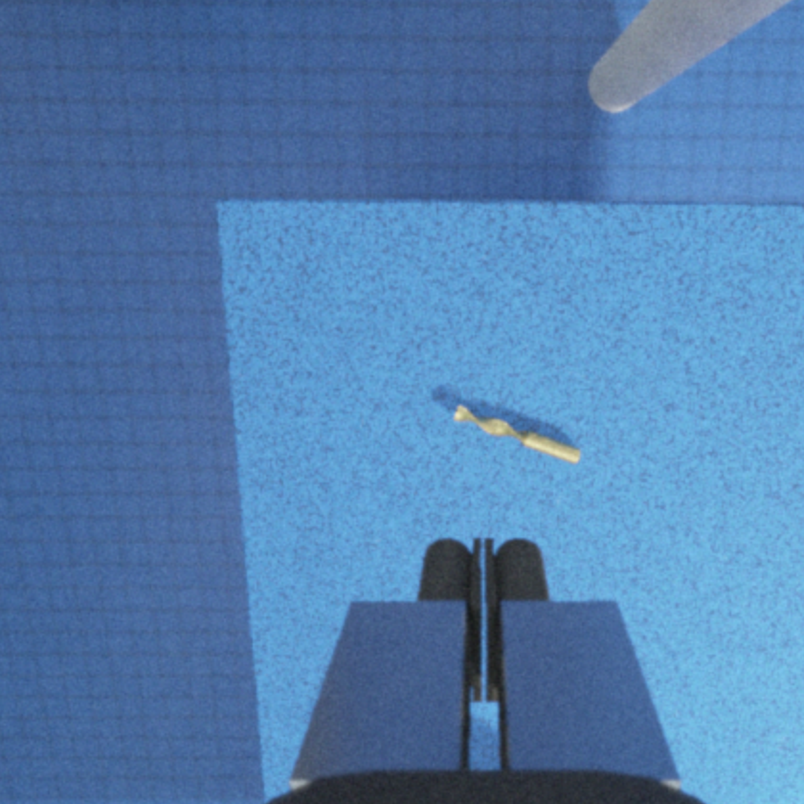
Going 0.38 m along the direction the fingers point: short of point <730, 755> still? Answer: No
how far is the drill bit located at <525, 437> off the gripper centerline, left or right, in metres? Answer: Right 0.027 m
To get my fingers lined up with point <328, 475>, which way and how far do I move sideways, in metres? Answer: Left 0.097 m
